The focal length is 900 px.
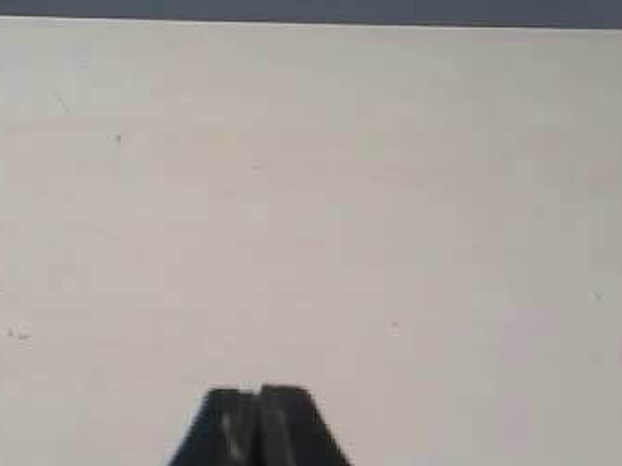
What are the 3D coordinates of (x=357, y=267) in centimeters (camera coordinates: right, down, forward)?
(2.2, 1.7, 43.1)

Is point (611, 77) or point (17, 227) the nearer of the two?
point (17, 227)

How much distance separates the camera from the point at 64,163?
494mm

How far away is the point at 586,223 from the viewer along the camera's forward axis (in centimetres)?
47.1

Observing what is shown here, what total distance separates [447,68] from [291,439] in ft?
1.771

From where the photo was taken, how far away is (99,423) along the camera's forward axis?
1.128 feet

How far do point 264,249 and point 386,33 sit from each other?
0.279 metres

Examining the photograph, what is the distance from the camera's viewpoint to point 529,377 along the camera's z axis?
14.90 inches

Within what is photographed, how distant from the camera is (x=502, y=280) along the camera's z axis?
42.9cm

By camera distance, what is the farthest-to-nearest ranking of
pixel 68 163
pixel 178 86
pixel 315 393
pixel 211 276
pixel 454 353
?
pixel 178 86, pixel 68 163, pixel 211 276, pixel 454 353, pixel 315 393

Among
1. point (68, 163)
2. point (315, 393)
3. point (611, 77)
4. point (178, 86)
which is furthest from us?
point (611, 77)

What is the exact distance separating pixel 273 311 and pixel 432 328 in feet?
0.230

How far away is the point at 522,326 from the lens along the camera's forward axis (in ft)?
1.324

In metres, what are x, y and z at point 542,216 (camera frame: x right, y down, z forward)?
(0.120, -0.009, 0.475)

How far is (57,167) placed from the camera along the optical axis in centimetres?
49.0

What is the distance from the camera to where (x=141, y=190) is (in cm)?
47.4

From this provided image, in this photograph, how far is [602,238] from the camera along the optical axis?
461mm

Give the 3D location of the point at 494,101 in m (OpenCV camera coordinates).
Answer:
(0.116, -0.084, 0.578)

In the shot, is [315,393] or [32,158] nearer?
[315,393]

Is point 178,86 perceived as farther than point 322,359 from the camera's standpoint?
Yes

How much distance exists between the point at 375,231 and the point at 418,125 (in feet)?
0.383

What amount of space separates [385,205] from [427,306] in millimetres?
81

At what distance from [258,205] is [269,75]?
0.154m
